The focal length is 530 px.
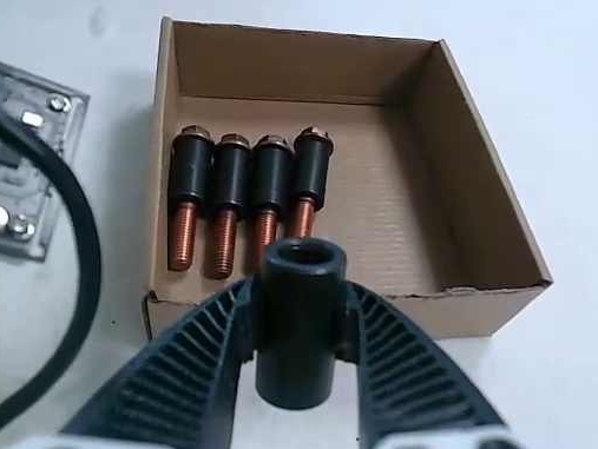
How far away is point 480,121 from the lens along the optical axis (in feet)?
0.816

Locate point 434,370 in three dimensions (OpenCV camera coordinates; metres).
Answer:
(0.025, 0.027, 0.097)

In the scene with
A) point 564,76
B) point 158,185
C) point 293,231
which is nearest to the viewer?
point 158,185

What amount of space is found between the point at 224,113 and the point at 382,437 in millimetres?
237

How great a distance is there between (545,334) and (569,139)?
0.145 meters

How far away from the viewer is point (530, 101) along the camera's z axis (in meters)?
0.345

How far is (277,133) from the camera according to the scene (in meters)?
0.290

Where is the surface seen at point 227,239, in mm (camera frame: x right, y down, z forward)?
(-31, 7, 234)

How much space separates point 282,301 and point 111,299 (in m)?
0.124

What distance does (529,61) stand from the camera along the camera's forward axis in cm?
37.2

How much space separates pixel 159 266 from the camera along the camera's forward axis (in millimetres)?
193

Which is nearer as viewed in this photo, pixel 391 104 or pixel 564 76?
pixel 391 104

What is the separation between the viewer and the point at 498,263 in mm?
230

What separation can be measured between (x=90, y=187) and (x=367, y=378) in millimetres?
199

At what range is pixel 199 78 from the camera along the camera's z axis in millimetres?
286

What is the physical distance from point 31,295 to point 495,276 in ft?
0.637

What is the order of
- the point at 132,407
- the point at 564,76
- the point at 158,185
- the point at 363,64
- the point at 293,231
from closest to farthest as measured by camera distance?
the point at 132,407
the point at 158,185
the point at 293,231
the point at 363,64
the point at 564,76

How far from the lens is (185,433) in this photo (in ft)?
0.276

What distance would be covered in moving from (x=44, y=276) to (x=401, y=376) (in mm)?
180

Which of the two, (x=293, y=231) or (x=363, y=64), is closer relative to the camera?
(x=293, y=231)

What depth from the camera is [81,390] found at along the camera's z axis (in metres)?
0.202

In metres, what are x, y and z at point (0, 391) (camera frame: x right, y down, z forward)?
(-0.107, 0.060, 0.198)

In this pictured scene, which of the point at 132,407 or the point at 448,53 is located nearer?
the point at 132,407
